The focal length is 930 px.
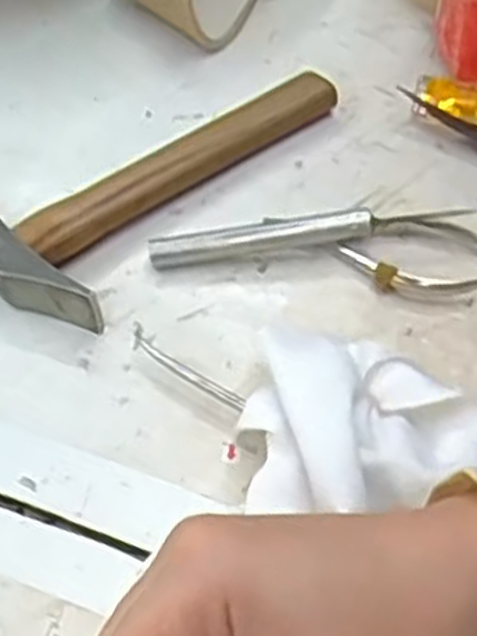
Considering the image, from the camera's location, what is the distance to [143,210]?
1.455 feet

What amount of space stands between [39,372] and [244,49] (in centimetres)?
23.7

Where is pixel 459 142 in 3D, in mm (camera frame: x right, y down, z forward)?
(114, -90, 478)

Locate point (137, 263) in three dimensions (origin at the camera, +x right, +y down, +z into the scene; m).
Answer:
(-0.045, -0.024, 0.429)

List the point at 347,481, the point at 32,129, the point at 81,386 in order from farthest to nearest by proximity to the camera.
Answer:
the point at 32,129 → the point at 81,386 → the point at 347,481

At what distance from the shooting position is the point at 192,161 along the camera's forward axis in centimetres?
45.1

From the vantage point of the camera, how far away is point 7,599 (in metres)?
0.328

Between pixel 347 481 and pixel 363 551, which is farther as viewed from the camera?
pixel 347 481

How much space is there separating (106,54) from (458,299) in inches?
10.07

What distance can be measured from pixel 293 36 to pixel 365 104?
68mm

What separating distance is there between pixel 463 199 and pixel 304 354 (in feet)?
0.480

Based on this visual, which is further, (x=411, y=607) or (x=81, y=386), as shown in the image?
(x=81, y=386)

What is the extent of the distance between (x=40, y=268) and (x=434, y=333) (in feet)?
0.555

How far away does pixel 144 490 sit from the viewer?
0.353m

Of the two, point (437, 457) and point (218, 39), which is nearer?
point (437, 457)

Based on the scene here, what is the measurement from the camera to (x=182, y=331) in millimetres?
407

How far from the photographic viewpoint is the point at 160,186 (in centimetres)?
44.6

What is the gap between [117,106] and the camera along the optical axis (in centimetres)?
51.2

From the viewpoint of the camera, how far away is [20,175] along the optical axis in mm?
477

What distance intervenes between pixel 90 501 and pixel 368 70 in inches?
11.58

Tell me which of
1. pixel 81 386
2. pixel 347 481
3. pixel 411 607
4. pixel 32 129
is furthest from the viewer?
pixel 32 129

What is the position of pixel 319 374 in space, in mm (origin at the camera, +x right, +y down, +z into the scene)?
(30, 21, 344)

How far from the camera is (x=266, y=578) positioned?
0.216 m
